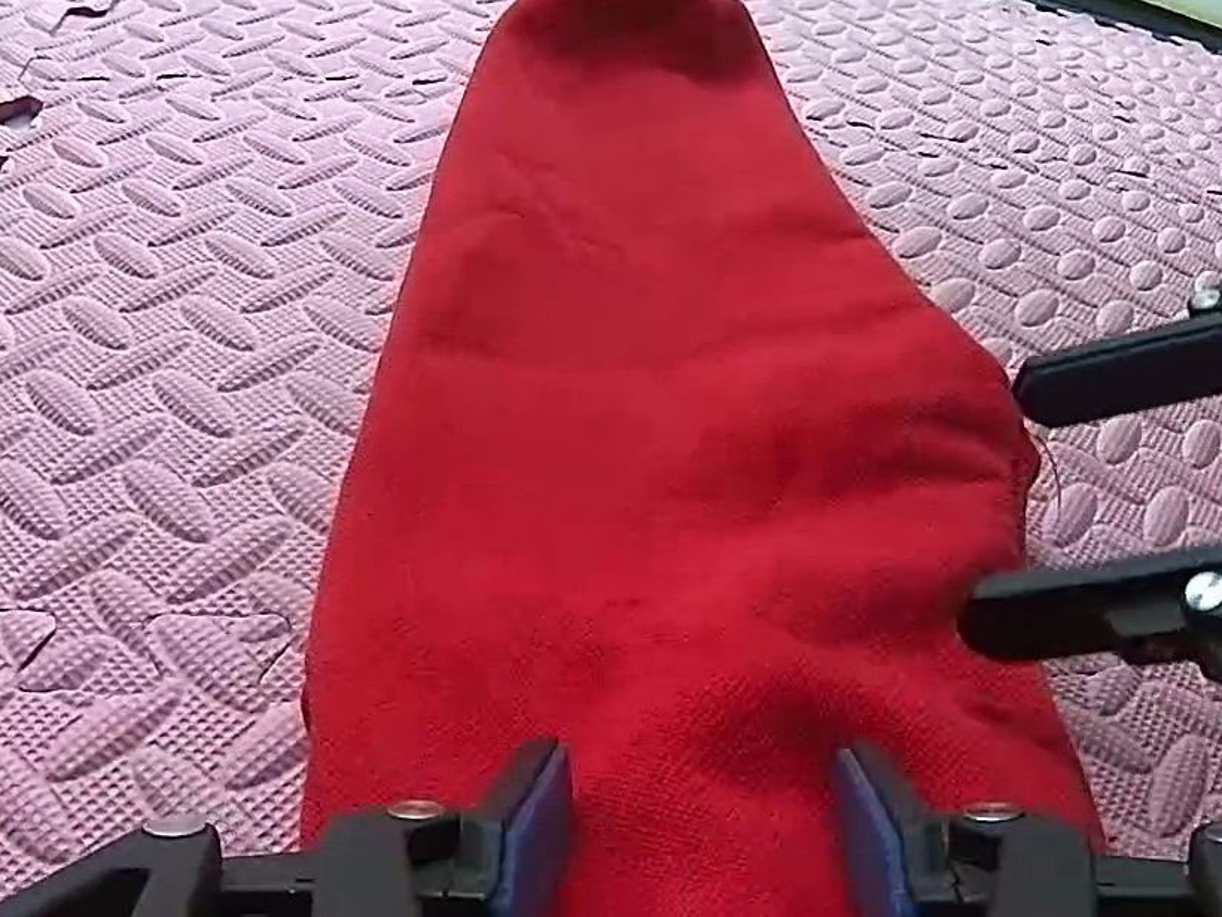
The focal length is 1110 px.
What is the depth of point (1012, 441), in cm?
27.1
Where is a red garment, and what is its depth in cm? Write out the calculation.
Pixel: (680, 481)
Opposite edges: (342, 493), (1020, 521)
Span in the image = sqrt((1020 - 342)**2 + (521 - 493)**2) = 679 px
Actual span ~ 15.3 cm
Distance from the camera = focal length * actual span / span in the image = 1110 * 15.3 / 679 = 25.0 cm
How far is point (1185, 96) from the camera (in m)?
0.682
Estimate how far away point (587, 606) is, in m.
0.204
